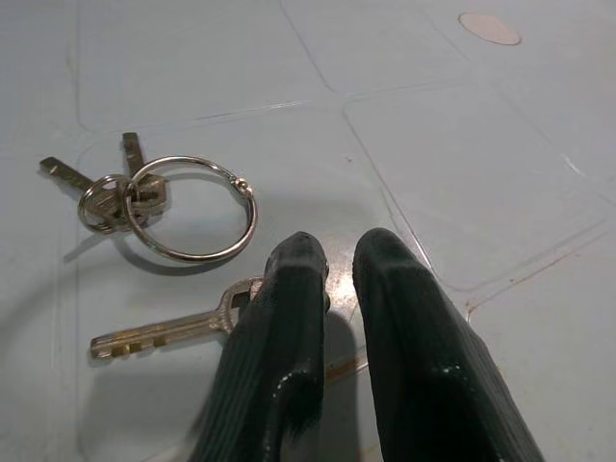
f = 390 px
### I'm checking: pixel column 548, row 200 further than 10 centimeters from the camera? (Y/N)
Y

### Estimate how far from the lens pixel column 316, row 52 is.
21.9 centimeters

### What is the depth value of pixel column 218, row 330?
11.0 centimeters

### Is the separation between pixel column 94, row 421 and the camera under 4 centimeters? (Y/N)
N

